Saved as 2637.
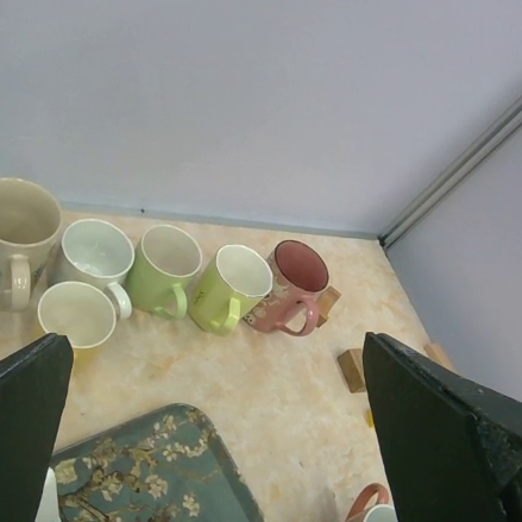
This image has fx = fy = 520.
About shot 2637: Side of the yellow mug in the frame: left.
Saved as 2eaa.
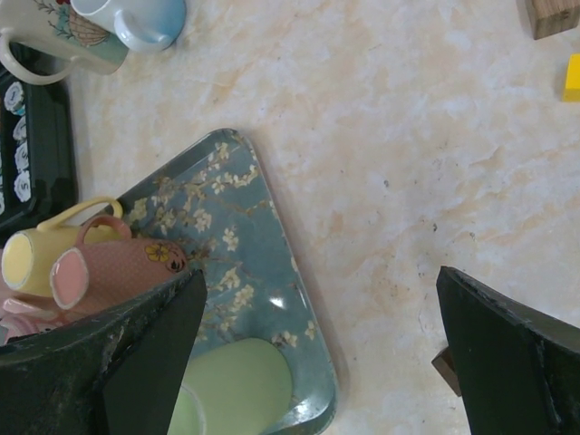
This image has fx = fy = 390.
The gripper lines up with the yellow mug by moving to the left.
